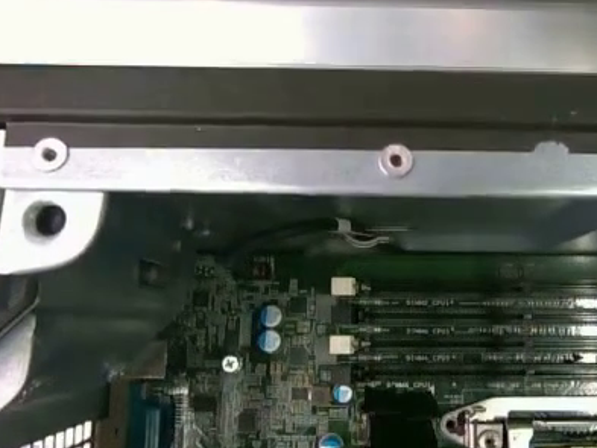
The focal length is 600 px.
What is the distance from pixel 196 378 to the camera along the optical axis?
235 mm

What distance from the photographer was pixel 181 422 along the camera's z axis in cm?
23.2

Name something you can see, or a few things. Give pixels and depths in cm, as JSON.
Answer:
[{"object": "socket", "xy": [584, 433], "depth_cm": 21.4}]

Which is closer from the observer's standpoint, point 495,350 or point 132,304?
point 132,304

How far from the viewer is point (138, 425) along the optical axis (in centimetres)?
22.3

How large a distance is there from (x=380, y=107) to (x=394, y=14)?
8.18 inches

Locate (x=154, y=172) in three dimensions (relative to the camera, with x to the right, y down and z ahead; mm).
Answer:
(-21, -8, 91)

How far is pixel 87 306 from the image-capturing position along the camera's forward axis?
0.410ft

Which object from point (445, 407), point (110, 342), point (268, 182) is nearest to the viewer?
point (268, 182)

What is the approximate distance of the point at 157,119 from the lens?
0.091m

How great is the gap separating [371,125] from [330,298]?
0.150m

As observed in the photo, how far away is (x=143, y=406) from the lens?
227mm

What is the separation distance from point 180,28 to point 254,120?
20.7 centimetres

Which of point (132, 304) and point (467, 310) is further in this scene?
point (467, 310)

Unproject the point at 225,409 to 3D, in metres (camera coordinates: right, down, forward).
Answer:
(-0.027, 0.069, 0.232)

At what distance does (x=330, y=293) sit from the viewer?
0.234m

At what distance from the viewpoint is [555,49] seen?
0.269m

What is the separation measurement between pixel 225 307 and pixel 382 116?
16.2 centimetres
